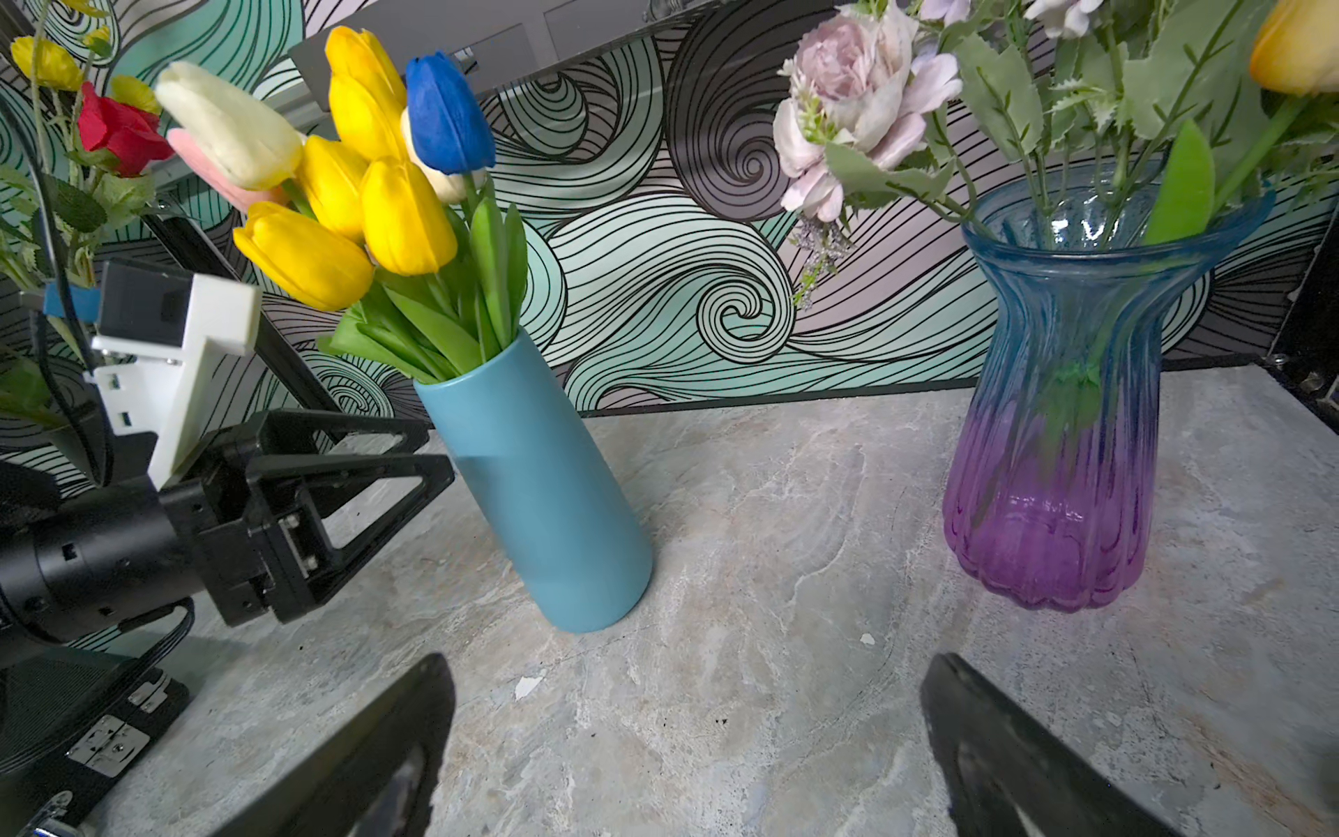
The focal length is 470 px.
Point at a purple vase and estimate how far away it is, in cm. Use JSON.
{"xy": [1048, 498], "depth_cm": 26.0}
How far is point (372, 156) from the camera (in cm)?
21.2
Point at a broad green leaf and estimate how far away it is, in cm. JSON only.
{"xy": [1183, 210], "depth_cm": 16.6}
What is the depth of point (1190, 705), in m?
0.25
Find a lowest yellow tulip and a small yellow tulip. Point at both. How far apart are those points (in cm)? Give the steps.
Lowest yellow tulip: pixel (318, 266), depth ~ 19.5 cm
Small yellow tulip: pixel (406, 228), depth ~ 20.2 cm
Offset across the image ~ 3.7 cm
Depth offset = 20.2 - 19.5 = 0.7 cm
Distance = sqrt(offset across the image**2 + depth offset**2) = sqrt(3.7**2 + 0.7**2) = 3.8 cm
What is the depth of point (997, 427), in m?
0.27
